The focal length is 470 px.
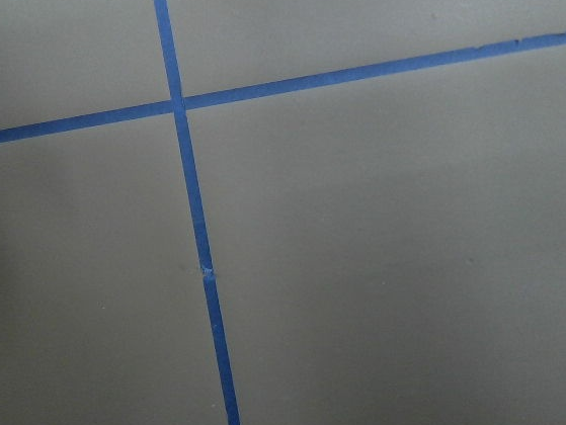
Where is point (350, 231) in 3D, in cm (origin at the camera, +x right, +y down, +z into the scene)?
(5.3, 1.5, 37.1)

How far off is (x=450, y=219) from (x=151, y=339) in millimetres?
254

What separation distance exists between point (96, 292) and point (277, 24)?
0.253 meters

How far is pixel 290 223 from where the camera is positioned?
370 millimetres

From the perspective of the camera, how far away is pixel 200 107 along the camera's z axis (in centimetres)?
36.3

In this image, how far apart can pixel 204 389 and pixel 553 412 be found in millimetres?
279

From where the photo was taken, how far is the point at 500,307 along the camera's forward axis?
1.238 feet

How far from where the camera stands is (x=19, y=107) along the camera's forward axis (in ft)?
1.183

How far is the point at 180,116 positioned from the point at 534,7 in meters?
0.283

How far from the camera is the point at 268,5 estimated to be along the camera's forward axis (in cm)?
35.9

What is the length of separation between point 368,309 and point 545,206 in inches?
6.26

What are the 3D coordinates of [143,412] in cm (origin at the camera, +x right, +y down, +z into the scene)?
(-11.2, 16.1, 37.7)

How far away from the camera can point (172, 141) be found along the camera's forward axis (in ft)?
1.195

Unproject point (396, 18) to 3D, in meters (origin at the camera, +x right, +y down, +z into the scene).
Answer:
(0.087, -0.148, 0.361)

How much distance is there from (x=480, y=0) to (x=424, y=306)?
0.785 feet

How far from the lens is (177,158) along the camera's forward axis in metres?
0.365

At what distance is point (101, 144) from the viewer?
0.363 m

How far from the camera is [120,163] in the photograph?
0.365 m
